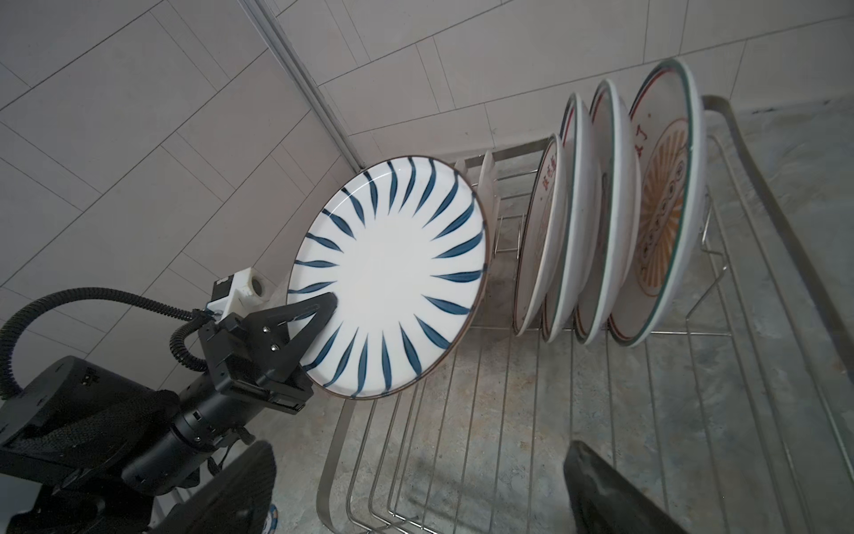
<question>What's the forward offset of the plate at <392, 249> from the fingertips along the tool axis?
A. 20.7 cm B. 7.0 cm C. 12.0 cm</question>
<answer>A. 20.7 cm</answer>
<question>How far must you still advance to be level with the dish rack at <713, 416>?
A. 15.4 cm B. 11.0 cm</question>
<answer>B. 11.0 cm</answer>
